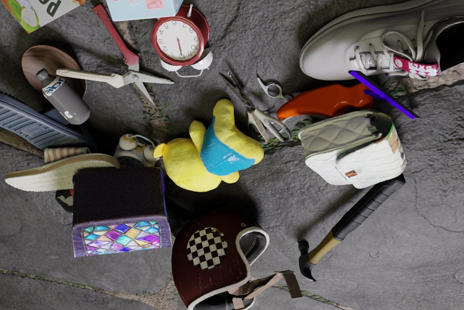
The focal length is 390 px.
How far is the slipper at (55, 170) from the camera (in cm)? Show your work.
Edge pixels: (14, 187), (117, 160)
True span parallel to the image plane ≈ 21.9 cm
Apparent span = sqrt((117 - 14)^2 + (187 - 160)^2) = 106 px
Depth = focal length * true span / apparent span = 390 * 21.9 / 106 = 80.6 cm
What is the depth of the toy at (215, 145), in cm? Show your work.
Edge pixels: (154, 157), (230, 101)
True span parallel to the image plane ≈ 18.0 cm
Apparent span = sqrt((230 - 154)^2 + (157 - 101)^2) = 94 px
Depth = focal length * true span / apparent span = 390 * 18.0 / 94 = 74.7 cm
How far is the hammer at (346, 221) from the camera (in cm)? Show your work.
Edge pixels: (401, 174), (306, 277)
True span parallel to the image plane ≈ 28.8 cm
Apparent span = sqrt((401 - 306)^2 + (277 - 174)^2) = 140 px
Depth = focal length * true span / apparent span = 390 * 28.8 / 140 = 80.2 cm
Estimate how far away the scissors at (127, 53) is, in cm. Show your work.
Edge pixels: (56, 70), (173, 82)
True span parallel to the image plane ≈ 20.0 cm
Apparent span = sqrt((173 - 56)^2 + (82 - 70)^2) = 118 px
Depth = focal length * true span / apparent span = 390 * 20.0 / 118 = 66.1 cm
